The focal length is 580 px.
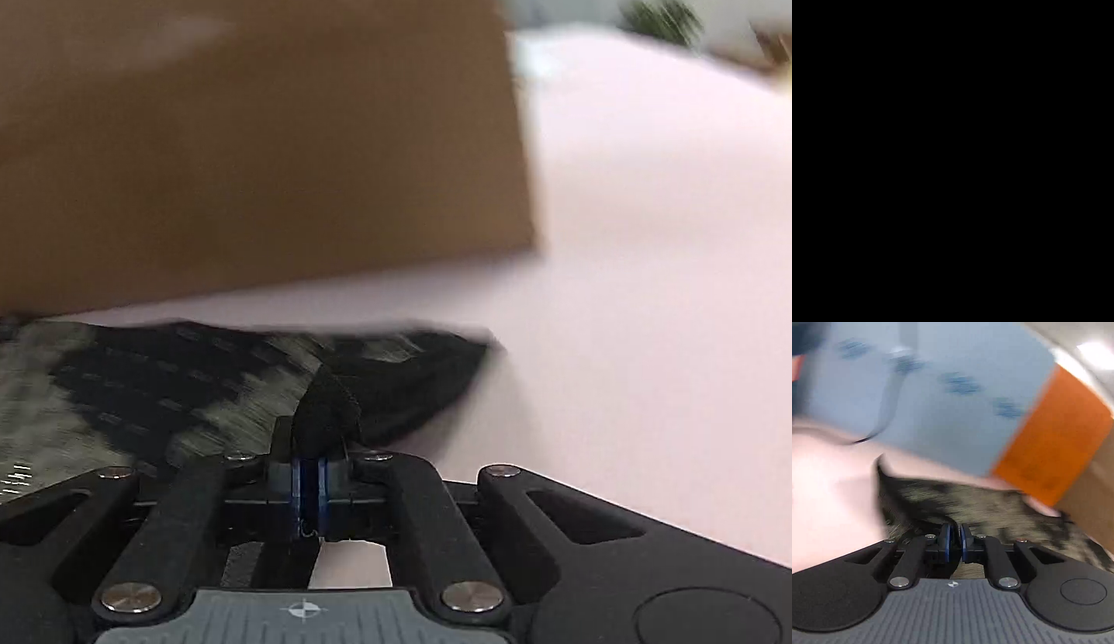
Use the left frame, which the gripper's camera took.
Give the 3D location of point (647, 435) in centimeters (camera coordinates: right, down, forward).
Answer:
(9.2, 4.1, 19.3)

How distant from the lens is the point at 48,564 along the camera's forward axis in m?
0.057

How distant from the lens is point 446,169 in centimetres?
28.4

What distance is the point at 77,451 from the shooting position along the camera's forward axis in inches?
8.84

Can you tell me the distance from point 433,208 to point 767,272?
0.593 feet

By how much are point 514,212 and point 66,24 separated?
10.14 inches

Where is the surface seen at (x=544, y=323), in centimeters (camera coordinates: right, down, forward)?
(6.7, 0.1, 25.7)

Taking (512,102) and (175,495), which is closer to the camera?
(175,495)

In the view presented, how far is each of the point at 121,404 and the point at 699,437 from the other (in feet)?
0.808

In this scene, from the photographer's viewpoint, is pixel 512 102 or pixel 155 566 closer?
pixel 155 566

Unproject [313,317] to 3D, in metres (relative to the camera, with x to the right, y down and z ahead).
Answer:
(-0.042, -0.002, 0.295)

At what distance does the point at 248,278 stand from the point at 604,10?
8.668 feet

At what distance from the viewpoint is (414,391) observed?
0.643ft

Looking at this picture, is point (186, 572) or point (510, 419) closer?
point (186, 572)

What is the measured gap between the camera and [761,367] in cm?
20.3

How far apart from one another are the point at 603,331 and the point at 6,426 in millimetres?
293

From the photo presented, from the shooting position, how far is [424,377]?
0.200 meters

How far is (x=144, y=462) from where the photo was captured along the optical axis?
0.217m

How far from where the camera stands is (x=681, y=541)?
0.222 feet

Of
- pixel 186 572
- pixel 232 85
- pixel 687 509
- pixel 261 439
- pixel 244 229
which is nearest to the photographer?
pixel 186 572

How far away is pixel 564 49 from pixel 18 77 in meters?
0.680

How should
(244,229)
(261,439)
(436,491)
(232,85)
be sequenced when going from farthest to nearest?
(244,229)
(232,85)
(261,439)
(436,491)

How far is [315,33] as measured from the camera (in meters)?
0.244
